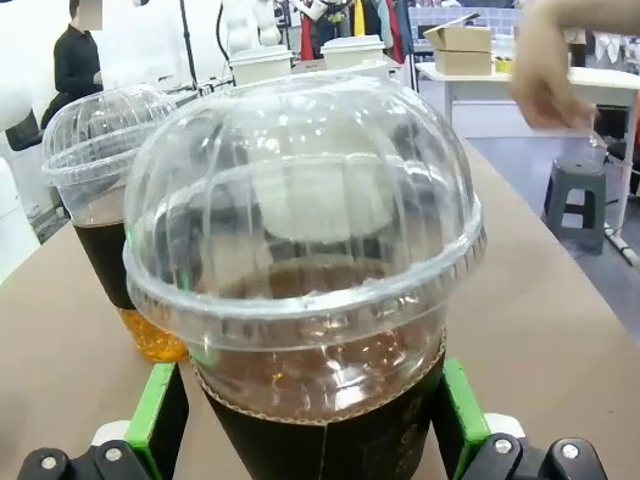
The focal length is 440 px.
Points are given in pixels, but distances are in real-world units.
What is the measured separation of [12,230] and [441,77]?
1460mm

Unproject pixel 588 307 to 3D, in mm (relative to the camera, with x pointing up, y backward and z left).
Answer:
(-49, -280, -197)

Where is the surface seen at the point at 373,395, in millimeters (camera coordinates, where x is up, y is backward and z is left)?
(-36, -97, -12)

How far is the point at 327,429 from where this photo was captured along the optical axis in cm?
9.7

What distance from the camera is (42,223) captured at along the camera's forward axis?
2.881 meters

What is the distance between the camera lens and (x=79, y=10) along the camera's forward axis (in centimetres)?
218.4

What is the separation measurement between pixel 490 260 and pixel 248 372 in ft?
1.010

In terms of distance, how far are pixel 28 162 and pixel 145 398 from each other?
3376mm

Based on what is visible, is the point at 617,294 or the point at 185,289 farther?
the point at 617,294

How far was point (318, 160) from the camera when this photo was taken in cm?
8.3

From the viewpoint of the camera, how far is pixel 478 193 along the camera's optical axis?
1.586 ft

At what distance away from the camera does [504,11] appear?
14.284 feet

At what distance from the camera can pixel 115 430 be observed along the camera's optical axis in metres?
0.099

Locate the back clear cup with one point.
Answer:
(301, 310)

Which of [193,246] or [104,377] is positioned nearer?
[193,246]

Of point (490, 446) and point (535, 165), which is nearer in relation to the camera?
point (490, 446)

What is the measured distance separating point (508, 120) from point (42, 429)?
4495mm

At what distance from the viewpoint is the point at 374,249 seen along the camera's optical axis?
0.087 m
